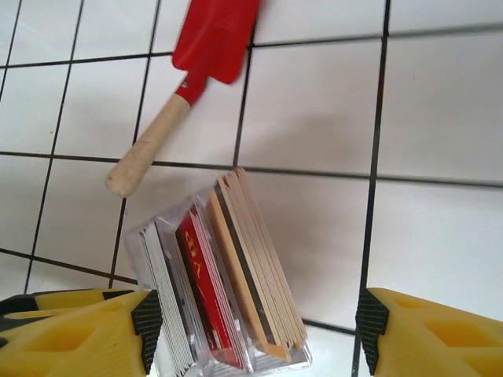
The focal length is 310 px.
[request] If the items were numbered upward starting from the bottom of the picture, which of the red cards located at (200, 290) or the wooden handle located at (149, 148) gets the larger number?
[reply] the wooden handle
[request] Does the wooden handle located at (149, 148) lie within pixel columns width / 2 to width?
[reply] no
